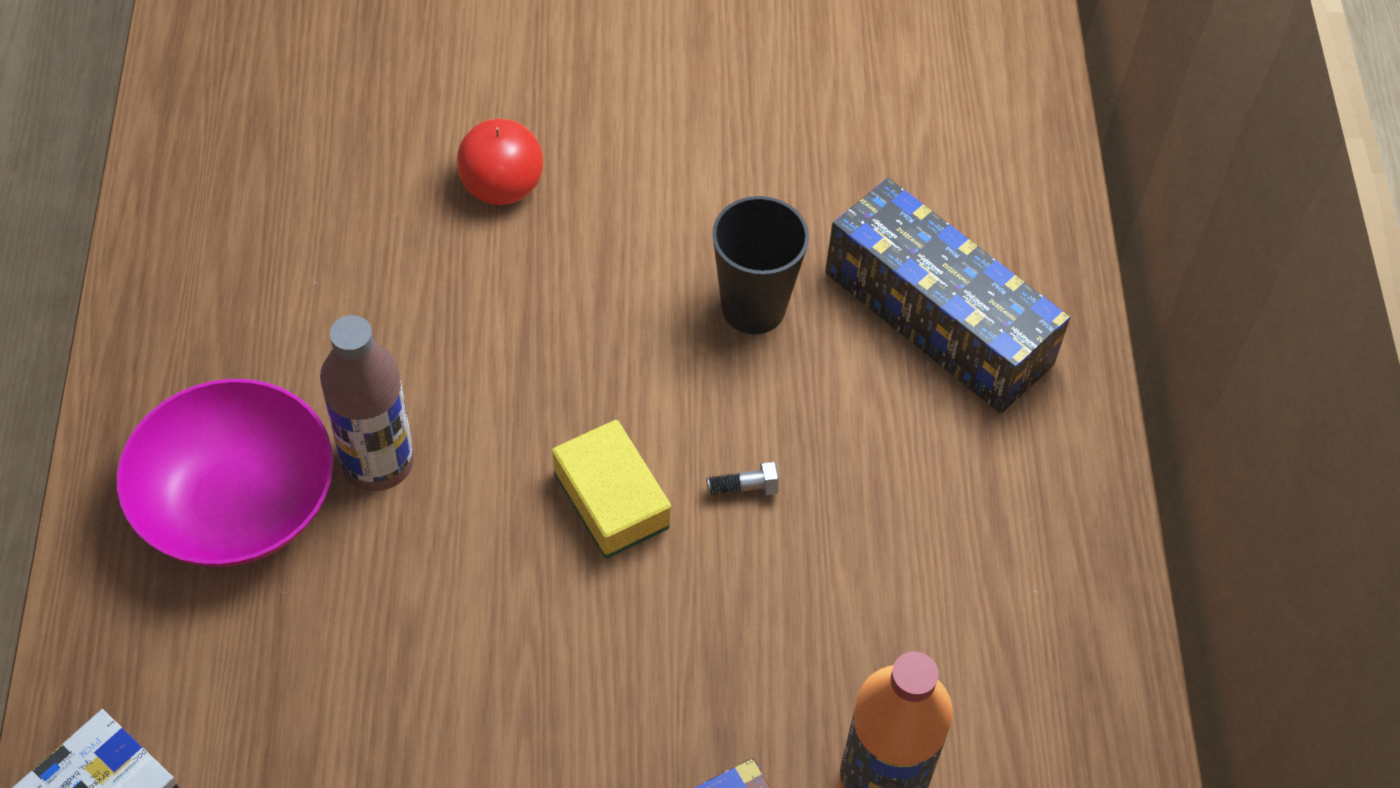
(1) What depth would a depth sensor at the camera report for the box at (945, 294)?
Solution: 1.60 m
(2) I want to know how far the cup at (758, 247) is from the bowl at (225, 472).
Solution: 0.47 m
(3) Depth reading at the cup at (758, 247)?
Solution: 1.65 m
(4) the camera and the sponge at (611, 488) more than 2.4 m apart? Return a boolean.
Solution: false
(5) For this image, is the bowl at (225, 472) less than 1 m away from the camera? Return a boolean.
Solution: false
